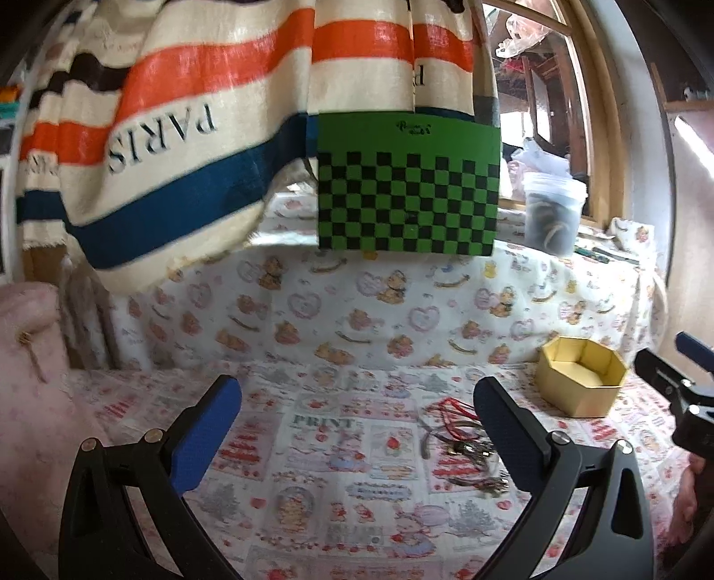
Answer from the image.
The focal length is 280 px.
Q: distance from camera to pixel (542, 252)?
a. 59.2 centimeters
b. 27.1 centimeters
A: b
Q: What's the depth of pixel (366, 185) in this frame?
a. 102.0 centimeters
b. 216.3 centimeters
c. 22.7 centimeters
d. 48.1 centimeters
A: c
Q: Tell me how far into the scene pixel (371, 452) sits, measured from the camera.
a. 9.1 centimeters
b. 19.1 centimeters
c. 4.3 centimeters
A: b
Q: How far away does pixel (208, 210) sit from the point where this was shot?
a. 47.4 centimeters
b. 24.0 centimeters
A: b
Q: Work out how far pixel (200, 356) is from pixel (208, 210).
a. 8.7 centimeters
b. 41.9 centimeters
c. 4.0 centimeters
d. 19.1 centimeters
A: d
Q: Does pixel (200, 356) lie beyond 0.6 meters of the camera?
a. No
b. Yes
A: a
